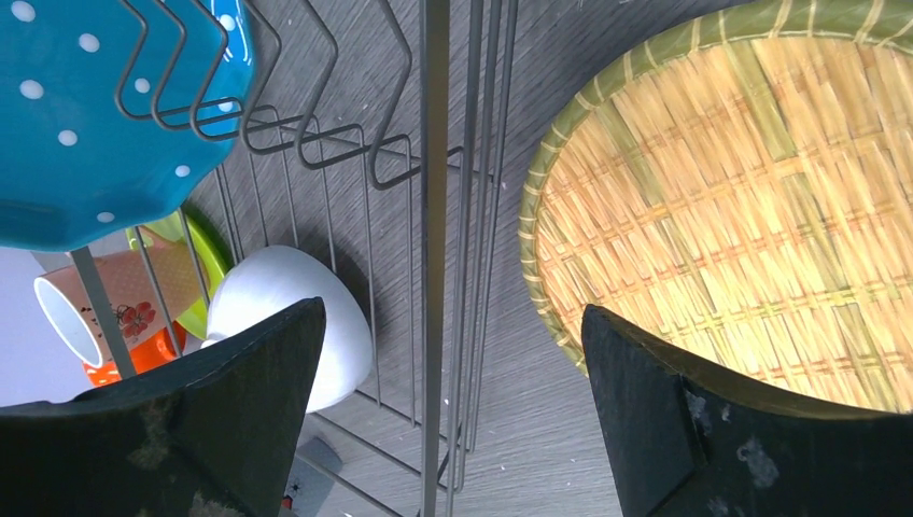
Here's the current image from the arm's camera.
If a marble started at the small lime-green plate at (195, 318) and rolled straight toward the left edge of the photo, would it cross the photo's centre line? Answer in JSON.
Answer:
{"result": "no"}
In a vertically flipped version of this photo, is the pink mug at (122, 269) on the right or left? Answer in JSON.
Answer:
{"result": "left"}
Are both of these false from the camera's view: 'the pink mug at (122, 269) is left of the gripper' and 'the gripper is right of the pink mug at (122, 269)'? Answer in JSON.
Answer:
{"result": "no"}
